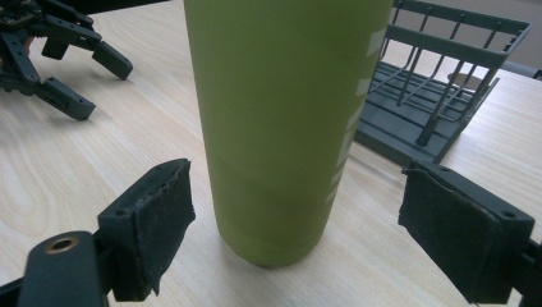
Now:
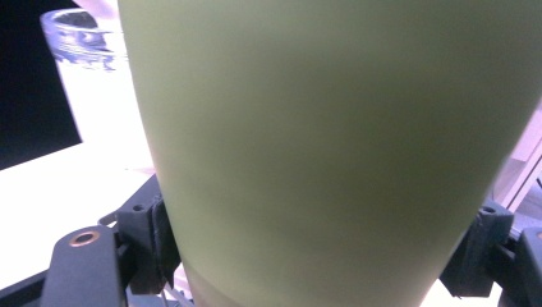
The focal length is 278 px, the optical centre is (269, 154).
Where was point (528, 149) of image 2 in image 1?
out of view
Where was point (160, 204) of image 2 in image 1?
on the gripper
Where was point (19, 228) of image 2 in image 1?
[142, 40]
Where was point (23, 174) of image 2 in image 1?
[130, 13]
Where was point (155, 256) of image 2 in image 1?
on the gripper
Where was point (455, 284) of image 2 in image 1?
on the gripper
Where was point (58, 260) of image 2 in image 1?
on the gripper
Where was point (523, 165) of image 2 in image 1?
out of view
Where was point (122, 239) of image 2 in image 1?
on the gripper
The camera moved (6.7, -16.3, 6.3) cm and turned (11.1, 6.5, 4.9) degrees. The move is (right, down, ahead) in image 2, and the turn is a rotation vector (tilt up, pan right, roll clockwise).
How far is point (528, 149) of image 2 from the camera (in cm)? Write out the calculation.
Same point in image 1: out of view, so can't triangulate
Depth by eye ≈ 117.1 cm
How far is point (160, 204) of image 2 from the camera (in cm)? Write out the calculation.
Same point in image 1: it moves with the camera, so can't triangulate
Depth by eye ≈ 7.3 cm
